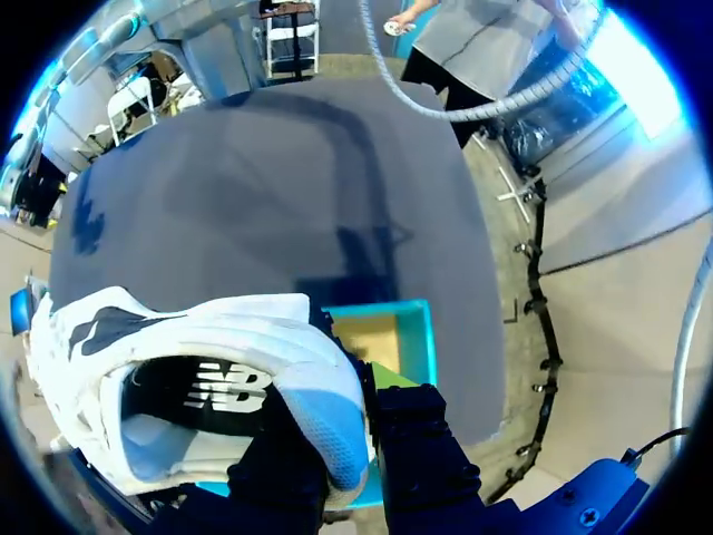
Operator: Between the point at 421,159 and the point at 545,262, which is at greater depth?
Robot: The point at 545,262.
Operator: is the point at 517,155 behind the point at 367,284 depth-wise
Robot: Yes.
Operator: nearer the camera? the point at 531,223 or the point at 210,235
Robot: The point at 210,235.
